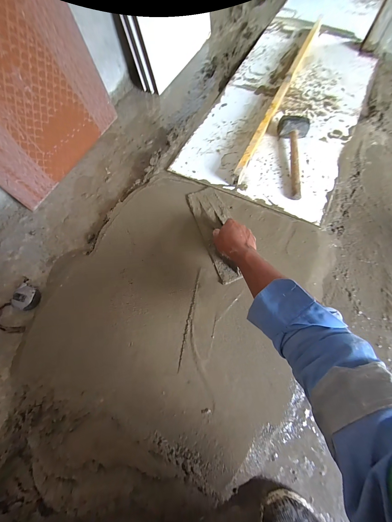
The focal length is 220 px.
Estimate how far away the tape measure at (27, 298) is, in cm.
58.0
